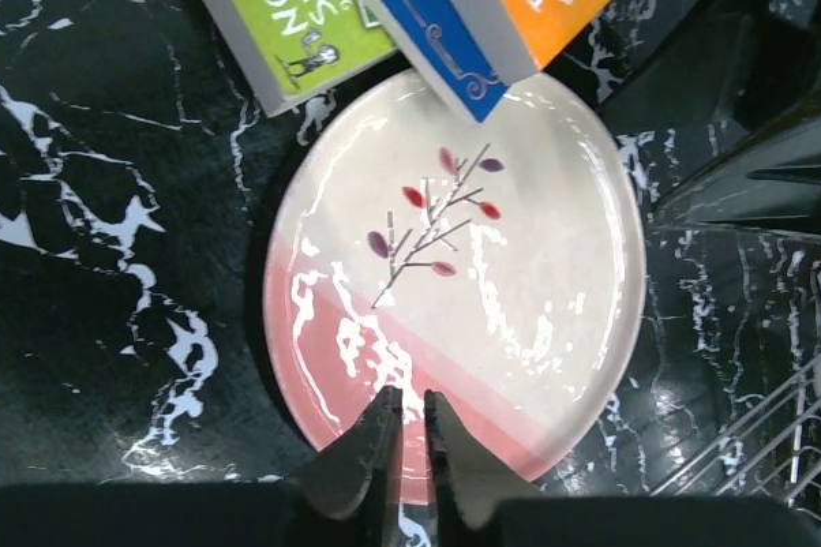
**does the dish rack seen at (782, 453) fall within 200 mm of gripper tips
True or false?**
false

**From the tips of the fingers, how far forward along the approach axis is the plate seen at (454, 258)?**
103 mm

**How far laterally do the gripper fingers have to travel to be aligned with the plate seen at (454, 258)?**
right: 16 mm

